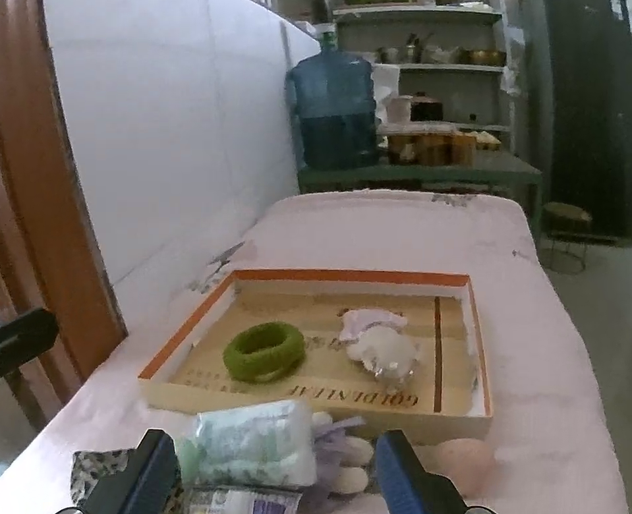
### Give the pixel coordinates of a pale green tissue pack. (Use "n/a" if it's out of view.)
259,444

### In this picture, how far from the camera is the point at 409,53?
2.106 meters

